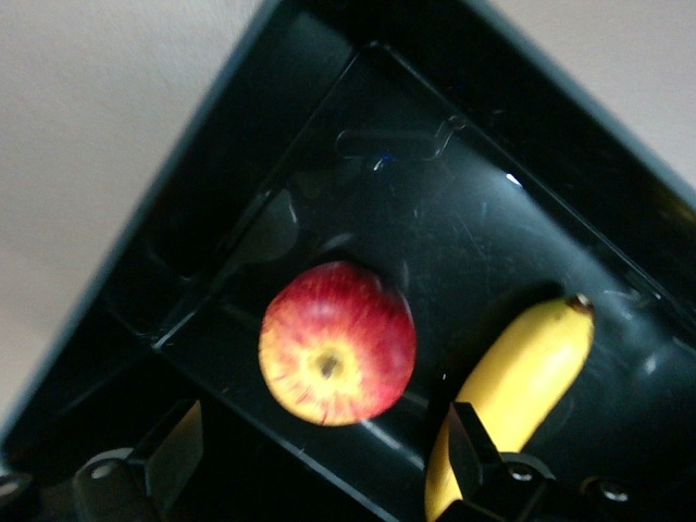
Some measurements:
[request] Looking at the apple at (x=337, y=342), how wide is it (cm)?
[reply] 7.3 cm
[request] Tell me the distance from the camera to the banana at (x=525, y=372). Measure in cm.
[reply] 20.3 cm
[request] How far do you reckon the apple at (x=337, y=342) is from the banana at (x=525, y=372) (cm)?
[reply] 9.6 cm
